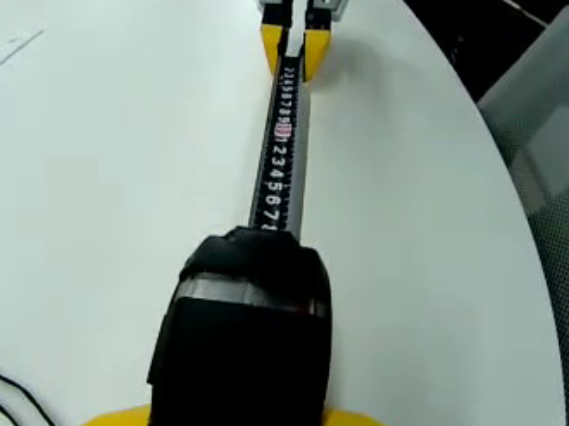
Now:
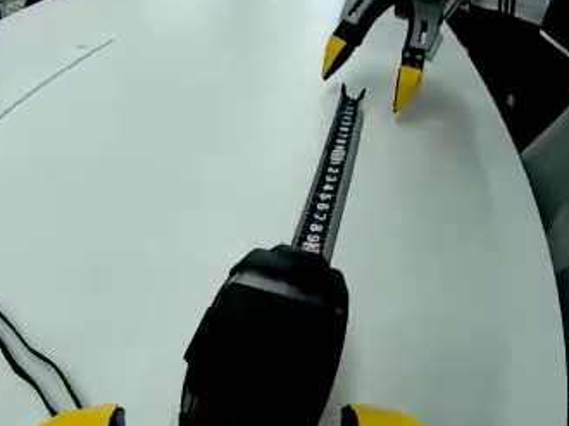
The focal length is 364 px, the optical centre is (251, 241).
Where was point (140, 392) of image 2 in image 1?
[113, 402]
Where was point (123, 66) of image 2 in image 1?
[55, 56]
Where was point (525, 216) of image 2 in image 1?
[483, 171]
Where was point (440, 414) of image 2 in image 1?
[425, 382]
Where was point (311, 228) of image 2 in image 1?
[266, 204]
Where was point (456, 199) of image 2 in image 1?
[412, 159]
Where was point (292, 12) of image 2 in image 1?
out of view
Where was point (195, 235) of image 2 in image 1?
[146, 225]
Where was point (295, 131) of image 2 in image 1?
[239, 105]
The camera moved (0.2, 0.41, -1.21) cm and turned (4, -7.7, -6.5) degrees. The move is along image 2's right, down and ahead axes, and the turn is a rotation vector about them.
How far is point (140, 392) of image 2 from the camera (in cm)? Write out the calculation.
Match in image 1: (113, 402)
Lens distortion: too large to triangulate
Depth ≈ 16.4 cm
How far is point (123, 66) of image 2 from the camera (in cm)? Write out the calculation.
Match in image 1: (55, 56)
Lens distortion: too large to triangulate
Depth ≈ 40.4 cm
